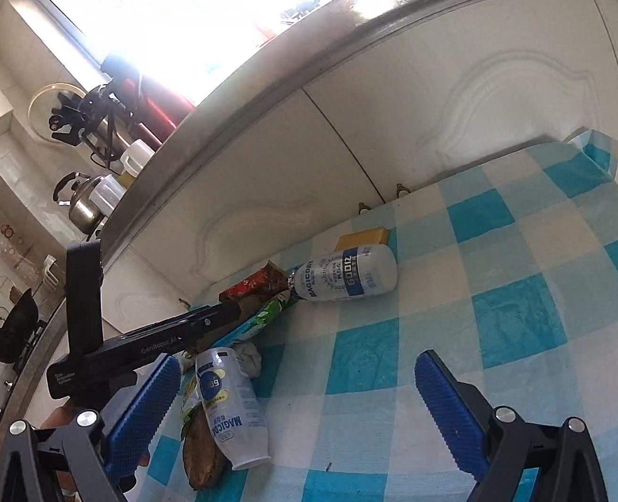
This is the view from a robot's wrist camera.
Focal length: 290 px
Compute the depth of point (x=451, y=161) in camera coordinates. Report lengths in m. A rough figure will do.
It's 0.29 m away.
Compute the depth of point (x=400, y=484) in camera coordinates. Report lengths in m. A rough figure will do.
It's 0.11 m away.
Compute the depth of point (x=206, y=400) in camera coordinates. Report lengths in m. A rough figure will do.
It's 0.19 m away.
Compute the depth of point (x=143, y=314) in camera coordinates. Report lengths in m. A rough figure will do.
It's 0.62 m away.
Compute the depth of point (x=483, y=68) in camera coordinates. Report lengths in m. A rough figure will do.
It's 0.21 m away.
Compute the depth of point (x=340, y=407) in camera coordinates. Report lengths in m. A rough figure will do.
It's 0.18 m away.
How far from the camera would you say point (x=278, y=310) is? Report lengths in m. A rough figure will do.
About 0.27 m from the camera.
